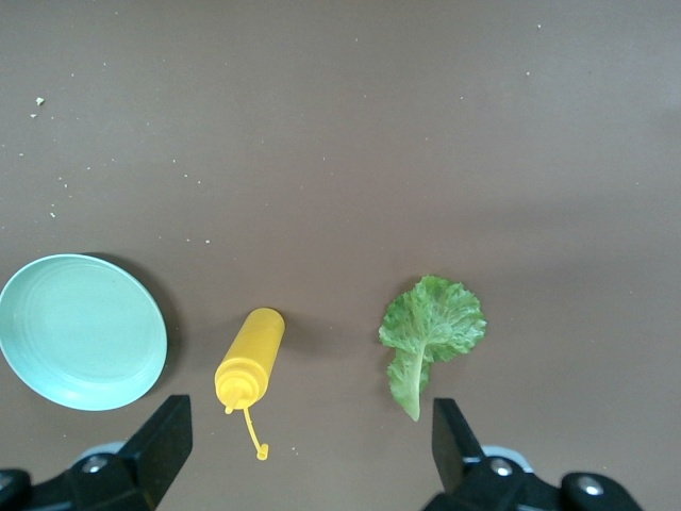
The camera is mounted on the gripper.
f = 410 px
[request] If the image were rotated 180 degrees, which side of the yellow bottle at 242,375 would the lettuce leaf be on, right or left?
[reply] left
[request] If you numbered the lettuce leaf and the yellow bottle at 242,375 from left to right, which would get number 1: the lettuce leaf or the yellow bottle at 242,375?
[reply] the yellow bottle
